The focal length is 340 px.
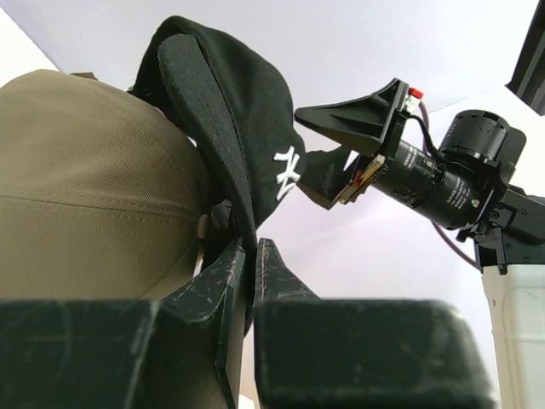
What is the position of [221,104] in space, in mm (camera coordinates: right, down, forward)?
(-20, -47, 152)

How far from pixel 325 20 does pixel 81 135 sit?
0.624m

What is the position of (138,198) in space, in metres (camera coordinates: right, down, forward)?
(-0.073, -0.005, 0.192)

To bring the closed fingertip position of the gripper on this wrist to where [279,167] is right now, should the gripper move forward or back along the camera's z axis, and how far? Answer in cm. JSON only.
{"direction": "forward", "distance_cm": 6.2}

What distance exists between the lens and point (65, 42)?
0.582 m

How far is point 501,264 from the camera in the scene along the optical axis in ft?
1.011

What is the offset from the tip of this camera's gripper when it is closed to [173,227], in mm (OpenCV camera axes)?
(-52, -4, 59)

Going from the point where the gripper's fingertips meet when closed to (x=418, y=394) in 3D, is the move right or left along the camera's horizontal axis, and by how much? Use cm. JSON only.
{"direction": "right", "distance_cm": 1.9}

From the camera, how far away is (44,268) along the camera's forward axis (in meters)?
0.177

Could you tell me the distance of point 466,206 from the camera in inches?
12.59

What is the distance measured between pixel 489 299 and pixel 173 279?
30.8 cm

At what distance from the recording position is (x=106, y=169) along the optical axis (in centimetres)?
18.8

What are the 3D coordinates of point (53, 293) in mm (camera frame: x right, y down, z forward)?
(-117, 47, 182)

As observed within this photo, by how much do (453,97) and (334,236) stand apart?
52.5 cm

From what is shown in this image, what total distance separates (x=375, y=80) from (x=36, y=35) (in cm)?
70.5

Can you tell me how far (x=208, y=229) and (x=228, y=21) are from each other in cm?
53.6

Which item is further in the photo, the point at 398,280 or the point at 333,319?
the point at 398,280

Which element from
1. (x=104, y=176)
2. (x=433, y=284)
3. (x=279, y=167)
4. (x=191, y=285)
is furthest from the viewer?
(x=433, y=284)

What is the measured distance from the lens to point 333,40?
0.705 m

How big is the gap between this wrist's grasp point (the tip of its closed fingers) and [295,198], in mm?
773

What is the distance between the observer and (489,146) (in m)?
0.326

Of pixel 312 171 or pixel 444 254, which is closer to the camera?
pixel 312 171

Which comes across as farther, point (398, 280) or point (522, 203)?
point (398, 280)

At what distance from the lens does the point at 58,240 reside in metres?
0.175

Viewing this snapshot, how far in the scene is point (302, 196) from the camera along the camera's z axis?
91.4cm

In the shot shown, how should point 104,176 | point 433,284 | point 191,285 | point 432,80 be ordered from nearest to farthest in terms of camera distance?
point 191,285
point 104,176
point 433,284
point 432,80

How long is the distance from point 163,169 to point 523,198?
0.313 metres
